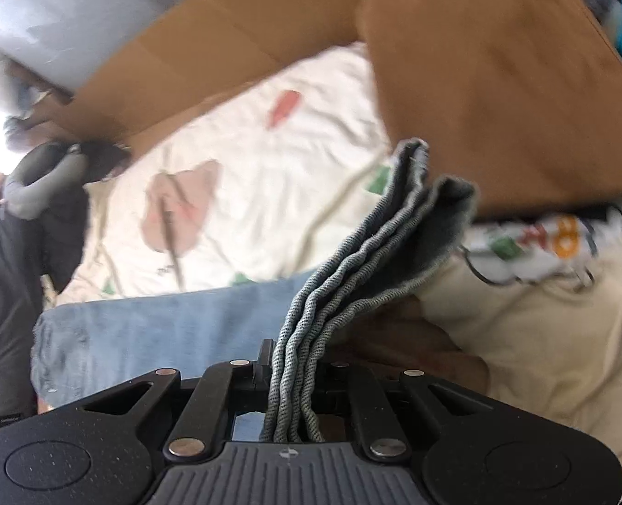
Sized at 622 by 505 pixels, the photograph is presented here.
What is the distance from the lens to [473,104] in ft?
0.837

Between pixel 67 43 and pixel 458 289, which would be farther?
pixel 67 43

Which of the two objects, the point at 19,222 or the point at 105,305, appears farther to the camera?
the point at 19,222

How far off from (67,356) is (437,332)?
0.710 m

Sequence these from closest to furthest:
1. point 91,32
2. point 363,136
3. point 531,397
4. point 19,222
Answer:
point 531,397 → point 363,136 → point 91,32 → point 19,222

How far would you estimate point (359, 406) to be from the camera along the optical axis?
2.90 inches

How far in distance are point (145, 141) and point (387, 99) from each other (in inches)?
27.61

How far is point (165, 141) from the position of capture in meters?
0.672

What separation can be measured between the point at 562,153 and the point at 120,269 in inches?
27.09

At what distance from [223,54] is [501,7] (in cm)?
48.7

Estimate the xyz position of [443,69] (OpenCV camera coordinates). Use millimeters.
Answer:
(122, -165, 263)

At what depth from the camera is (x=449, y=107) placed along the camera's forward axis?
267mm

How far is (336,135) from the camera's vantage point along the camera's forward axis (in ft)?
1.411

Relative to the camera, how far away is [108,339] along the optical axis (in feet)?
1.746

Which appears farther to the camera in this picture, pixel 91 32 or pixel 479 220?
pixel 91 32

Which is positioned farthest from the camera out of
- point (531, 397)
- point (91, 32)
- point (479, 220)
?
point (91, 32)

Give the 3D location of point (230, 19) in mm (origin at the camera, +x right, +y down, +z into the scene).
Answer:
(-125, -386, 461)

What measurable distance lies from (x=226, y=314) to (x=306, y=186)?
18.8 centimetres

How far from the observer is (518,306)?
25.9 cm

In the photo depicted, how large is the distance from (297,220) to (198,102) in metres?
0.474

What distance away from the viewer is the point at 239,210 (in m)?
0.475

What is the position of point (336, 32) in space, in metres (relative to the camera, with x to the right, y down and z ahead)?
(0.045, -0.352, 0.471)

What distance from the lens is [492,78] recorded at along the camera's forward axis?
0.792 ft
